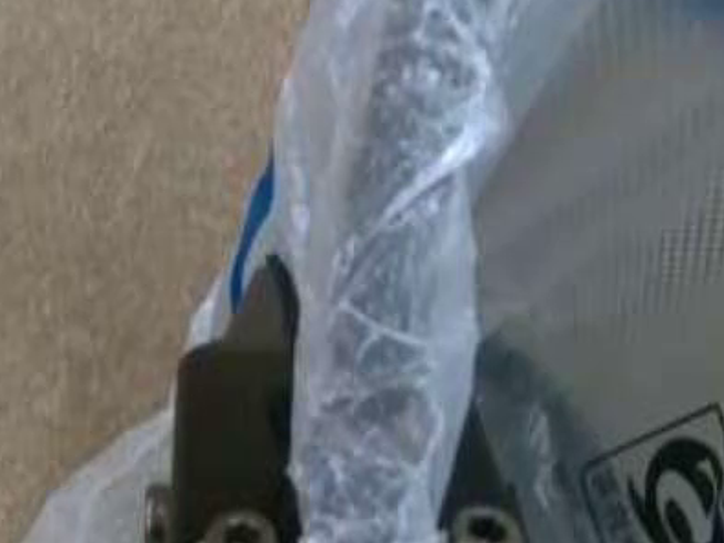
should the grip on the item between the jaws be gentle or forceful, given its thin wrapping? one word Gentle
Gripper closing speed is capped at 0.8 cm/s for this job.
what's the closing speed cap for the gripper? The closing speed is capped at 0.8 cm/s.
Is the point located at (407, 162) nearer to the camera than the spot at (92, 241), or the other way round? point located at (407, 162)
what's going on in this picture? Dark gripper jaws sit on either side of a long item in crinkled clear plastic, with a tan speckled surface on the left and a grey area with a black printed logo on the right.
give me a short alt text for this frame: Gripper at a plastic-wrapped item
